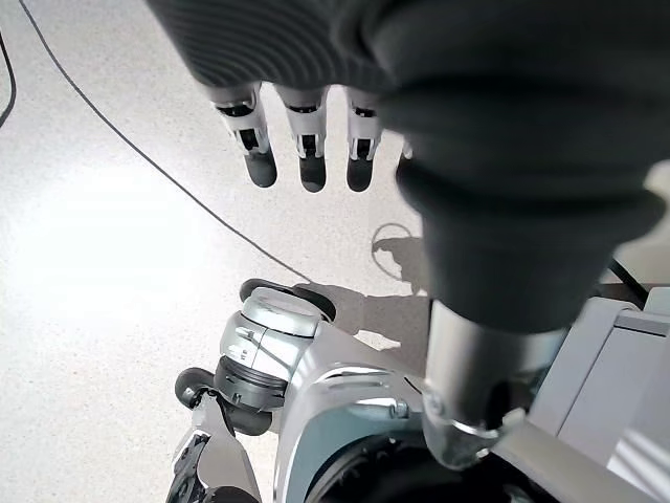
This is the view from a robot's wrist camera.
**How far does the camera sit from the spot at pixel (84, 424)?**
Estimated at 23.0 inches.

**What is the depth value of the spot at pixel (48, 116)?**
22.6 inches from the camera.

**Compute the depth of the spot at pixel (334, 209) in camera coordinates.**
It's about 28.5 inches away.

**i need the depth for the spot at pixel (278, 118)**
It's roughly 27.2 inches from the lens.

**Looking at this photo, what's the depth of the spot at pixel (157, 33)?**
Roughly 23.5 inches.

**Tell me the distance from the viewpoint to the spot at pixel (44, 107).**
22.5 inches or so.

